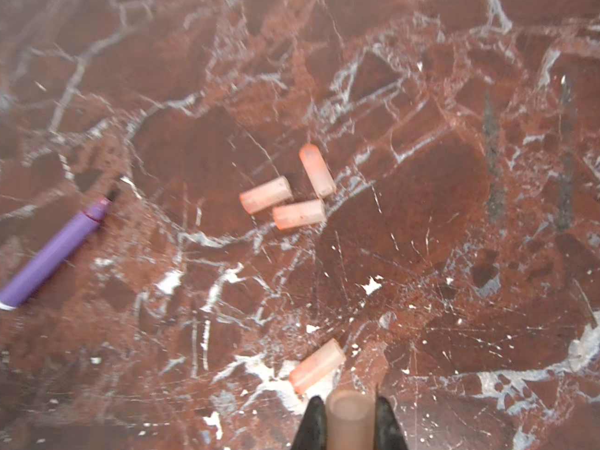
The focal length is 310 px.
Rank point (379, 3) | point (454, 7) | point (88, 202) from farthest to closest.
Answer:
point (88, 202), point (379, 3), point (454, 7)

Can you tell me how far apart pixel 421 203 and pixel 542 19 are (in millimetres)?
166

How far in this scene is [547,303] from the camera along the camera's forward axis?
0.173 meters

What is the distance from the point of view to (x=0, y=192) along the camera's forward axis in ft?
1.118

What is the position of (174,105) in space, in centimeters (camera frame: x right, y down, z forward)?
(-11.0, -10.0, 30.3)

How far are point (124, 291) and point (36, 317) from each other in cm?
8.3

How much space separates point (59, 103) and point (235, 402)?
12.69 inches

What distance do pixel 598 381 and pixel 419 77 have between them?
0.224 metres

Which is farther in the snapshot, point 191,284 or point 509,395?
point 191,284

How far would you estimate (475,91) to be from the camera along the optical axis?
0.220 m

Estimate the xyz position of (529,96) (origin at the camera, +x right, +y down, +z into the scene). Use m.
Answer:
(0.167, -0.088, 0.206)

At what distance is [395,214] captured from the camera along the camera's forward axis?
21.6 cm

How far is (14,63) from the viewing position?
0.386 meters

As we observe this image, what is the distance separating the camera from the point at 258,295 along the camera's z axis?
234 mm

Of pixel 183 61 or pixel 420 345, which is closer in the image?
pixel 420 345

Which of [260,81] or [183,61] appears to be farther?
[183,61]

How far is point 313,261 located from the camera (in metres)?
0.227

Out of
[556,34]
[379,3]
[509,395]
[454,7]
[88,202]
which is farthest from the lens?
[88,202]

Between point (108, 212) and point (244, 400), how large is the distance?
19.0 centimetres

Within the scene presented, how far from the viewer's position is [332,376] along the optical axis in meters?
0.203

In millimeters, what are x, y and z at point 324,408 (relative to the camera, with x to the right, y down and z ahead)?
(7, 47, 84)

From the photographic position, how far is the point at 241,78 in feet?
0.948

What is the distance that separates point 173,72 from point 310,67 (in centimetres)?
13.3
